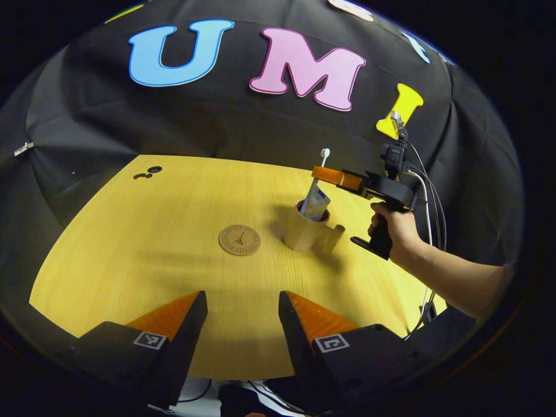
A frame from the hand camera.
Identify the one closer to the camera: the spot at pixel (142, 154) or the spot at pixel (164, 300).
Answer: Looking at the spot at pixel (142, 154) and the spot at pixel (164, 300), the camera sits closer to the spot at pixel (164, 300).
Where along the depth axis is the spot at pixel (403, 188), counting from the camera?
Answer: From the viewpoint of this photo, the spot at pixel (403, 188) is 20.2 centimeters away.
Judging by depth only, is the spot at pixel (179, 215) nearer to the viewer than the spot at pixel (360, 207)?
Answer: yes
